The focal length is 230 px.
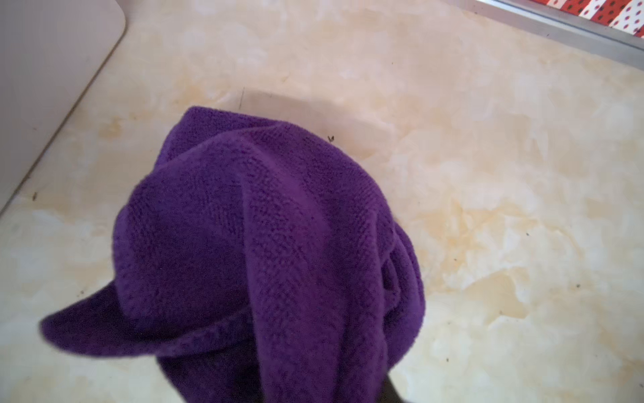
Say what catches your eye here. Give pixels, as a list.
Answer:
- cloth (271, 244)

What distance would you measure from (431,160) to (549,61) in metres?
0.133

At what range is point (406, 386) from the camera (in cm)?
12.6

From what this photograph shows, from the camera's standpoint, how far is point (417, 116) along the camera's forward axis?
0.156 meters

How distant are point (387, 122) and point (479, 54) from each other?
0.094 meters

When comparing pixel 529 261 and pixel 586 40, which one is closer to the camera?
pixel 529 261

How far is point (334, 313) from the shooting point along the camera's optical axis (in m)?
0.056

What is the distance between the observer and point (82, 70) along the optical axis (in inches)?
5.30

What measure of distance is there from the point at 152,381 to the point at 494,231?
213mm

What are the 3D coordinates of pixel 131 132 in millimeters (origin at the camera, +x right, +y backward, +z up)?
(-116, -136, 37)

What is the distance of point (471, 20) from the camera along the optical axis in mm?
176

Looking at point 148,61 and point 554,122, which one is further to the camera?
point 554,122

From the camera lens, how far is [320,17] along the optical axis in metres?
0.162

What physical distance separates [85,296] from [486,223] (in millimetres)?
236

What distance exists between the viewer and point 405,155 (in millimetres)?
149

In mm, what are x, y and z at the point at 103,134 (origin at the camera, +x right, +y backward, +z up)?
(-132, -134, 36)

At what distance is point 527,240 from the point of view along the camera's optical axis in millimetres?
147

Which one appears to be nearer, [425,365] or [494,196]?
[425,365]
